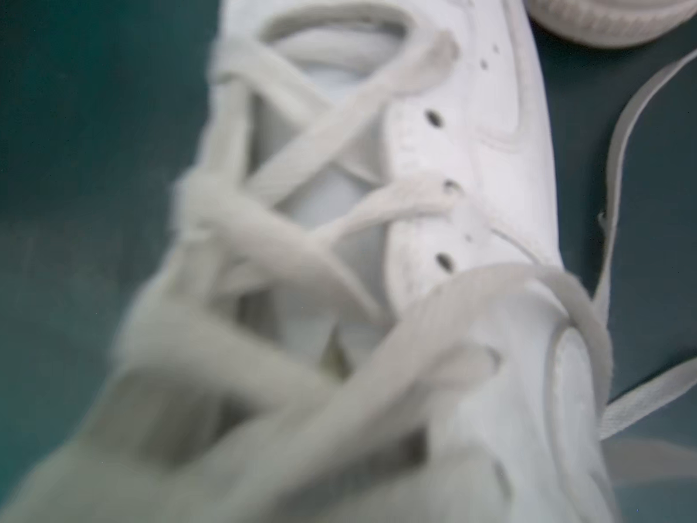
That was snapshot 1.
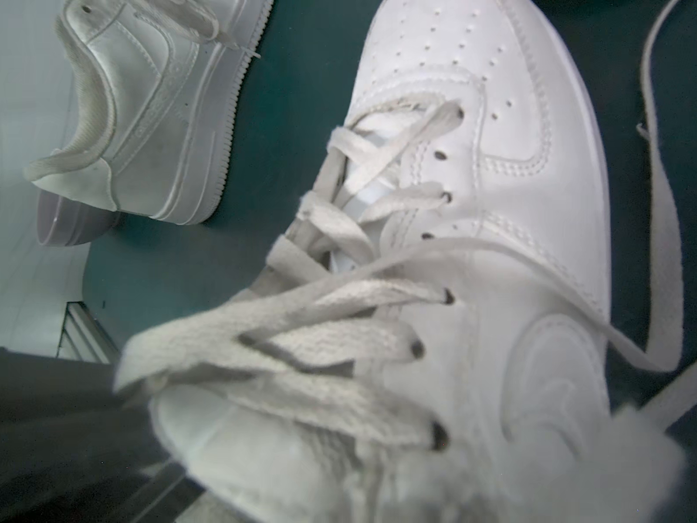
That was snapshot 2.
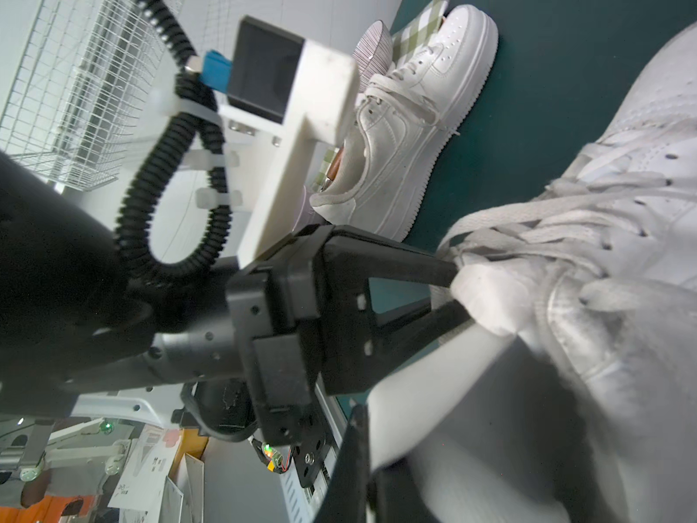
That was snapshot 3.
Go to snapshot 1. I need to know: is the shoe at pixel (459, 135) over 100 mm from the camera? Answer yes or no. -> no
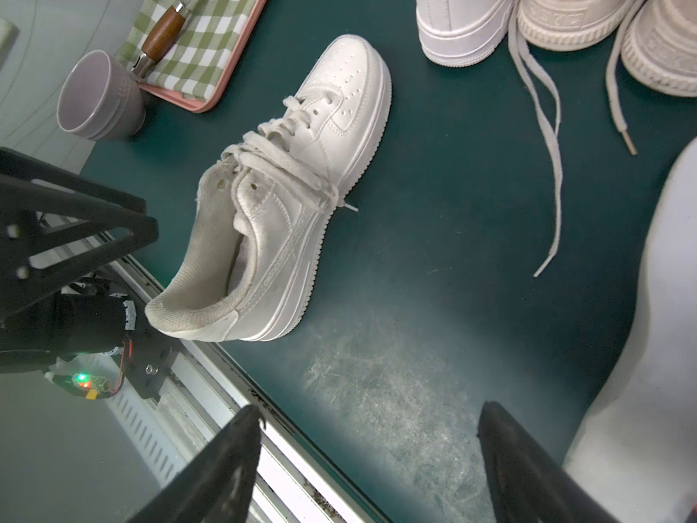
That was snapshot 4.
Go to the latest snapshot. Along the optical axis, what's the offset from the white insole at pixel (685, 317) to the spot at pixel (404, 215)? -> About 107 mm further away.
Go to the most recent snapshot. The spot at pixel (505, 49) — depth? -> 255 mm from the camera.
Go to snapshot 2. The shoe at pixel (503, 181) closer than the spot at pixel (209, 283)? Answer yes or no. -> yes
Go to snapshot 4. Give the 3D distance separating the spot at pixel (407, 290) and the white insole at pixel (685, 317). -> Just about 168 mm.
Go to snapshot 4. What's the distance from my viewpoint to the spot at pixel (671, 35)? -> 176 mm or so.
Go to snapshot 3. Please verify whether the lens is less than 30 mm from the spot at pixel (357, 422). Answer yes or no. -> no
